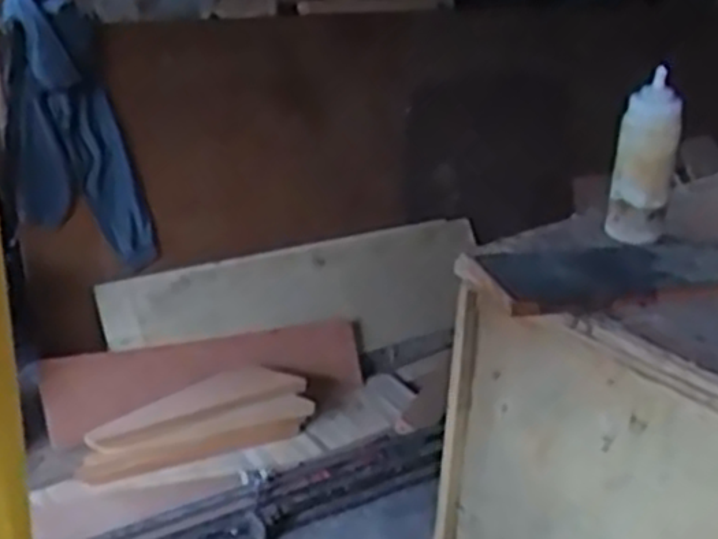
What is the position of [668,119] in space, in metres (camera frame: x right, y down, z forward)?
(0.324, -0.157, 0.987)

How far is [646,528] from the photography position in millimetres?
982

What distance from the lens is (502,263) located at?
1.03 meters

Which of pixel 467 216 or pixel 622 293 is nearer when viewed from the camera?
pixel 622 293

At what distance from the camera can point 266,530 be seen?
1.72m

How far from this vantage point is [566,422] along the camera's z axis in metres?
1.01

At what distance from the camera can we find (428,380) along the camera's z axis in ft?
7.08

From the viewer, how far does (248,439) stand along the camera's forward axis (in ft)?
6.34

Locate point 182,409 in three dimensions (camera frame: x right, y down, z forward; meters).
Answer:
(-0.356, 0.283, 1.925)

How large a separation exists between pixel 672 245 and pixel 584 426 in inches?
8.60

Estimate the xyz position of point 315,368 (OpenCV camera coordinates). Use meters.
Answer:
(-0.093, 0.211, 2.016)

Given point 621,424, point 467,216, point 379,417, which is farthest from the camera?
point 467,216

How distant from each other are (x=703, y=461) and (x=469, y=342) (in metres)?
0.27

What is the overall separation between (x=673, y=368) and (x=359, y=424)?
1168mm

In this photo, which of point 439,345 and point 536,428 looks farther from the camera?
point 439,345

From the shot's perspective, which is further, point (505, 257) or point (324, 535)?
point (324, 535)

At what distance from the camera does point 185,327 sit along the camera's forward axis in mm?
1960

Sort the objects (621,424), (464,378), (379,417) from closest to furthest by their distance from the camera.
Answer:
(621,424) → (464,378) → (379,417)

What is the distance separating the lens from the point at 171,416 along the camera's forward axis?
1.91 meters

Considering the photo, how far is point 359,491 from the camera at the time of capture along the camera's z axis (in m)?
1.82

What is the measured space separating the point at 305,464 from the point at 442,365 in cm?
40.6

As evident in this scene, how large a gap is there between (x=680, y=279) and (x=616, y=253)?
8.5 centimetres

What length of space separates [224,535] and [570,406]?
912 mm
